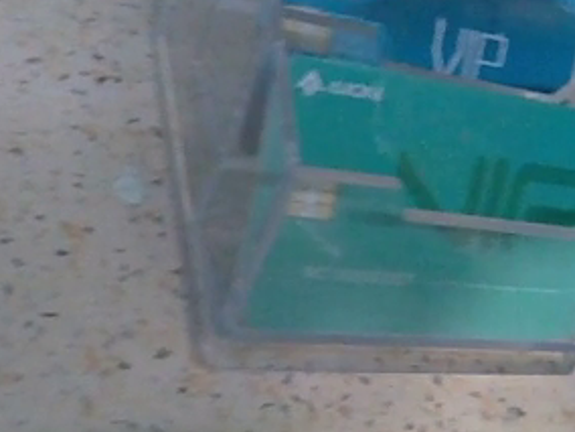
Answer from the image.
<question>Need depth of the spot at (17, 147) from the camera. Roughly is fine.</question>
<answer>Approximately 172 mm</answer>
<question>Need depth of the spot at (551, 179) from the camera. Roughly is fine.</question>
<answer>Approximately 190 mm</answer>
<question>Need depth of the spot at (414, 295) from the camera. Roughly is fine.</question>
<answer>Approximately 179 mm</answer>
